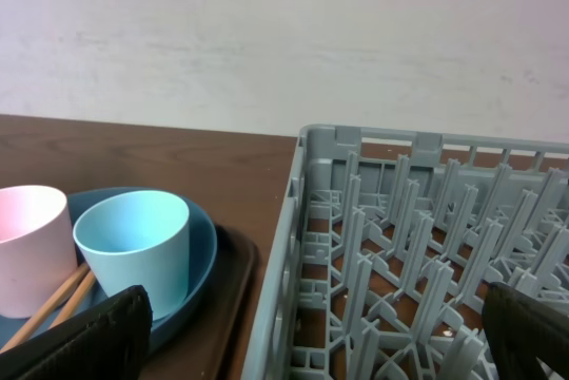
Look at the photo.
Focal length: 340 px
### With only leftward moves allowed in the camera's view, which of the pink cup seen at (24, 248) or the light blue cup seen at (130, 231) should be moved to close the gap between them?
The light blue cup.

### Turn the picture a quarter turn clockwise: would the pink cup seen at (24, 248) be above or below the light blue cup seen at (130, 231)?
Above.

